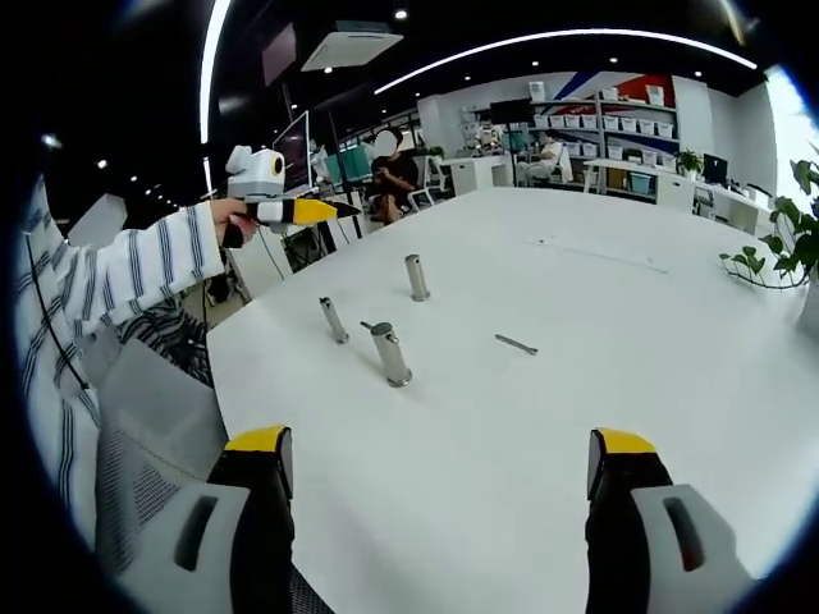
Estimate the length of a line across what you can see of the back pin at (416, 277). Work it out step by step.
Actual span ≈ 6.6 cm
Opposite edges: (413, 255), (421, 301)
Span in the image = sqrt((421 - 413)^2 + (301 - 255)^2) = 47 px
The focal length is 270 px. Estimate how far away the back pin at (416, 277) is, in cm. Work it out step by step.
Distance from the camera = focal length * actual span / span in the image = 270 * 6.6 / 47 = 37.9 cm
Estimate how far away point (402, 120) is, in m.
4.860
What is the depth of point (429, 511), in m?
0.150
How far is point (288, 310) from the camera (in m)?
0.452
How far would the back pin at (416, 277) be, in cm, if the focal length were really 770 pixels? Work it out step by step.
Distance from the camera = focal length * actual span / span in the image = 770 * 6.6 / 47 = 108.1 cm
